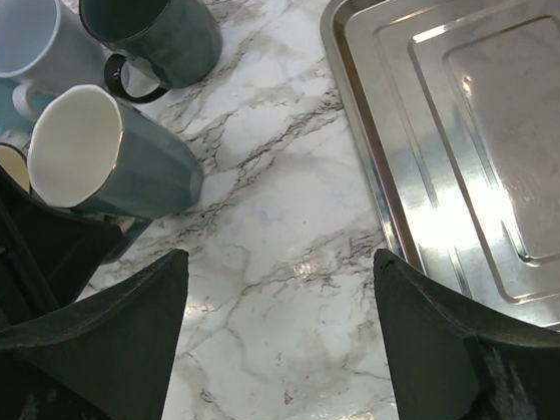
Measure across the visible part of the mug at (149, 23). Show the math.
True size ≈ 8.9 cm
Opposite edges: (101, 42), (203, 3)
Size in pixels = √((203 - 101)² + (42 - 3)²) = 109 px
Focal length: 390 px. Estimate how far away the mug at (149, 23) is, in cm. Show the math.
Distance from the camera = focal length · true size / size in pixels = 390 · 8.9 / 109 = 31.8 cm
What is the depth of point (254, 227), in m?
0.333
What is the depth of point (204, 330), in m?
0.328
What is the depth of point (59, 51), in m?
0.312
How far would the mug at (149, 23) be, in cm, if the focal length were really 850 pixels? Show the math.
Distance from the camera = focal length · true size / size in pixels = 850 · 8.9 / 109 = 69.4 cm
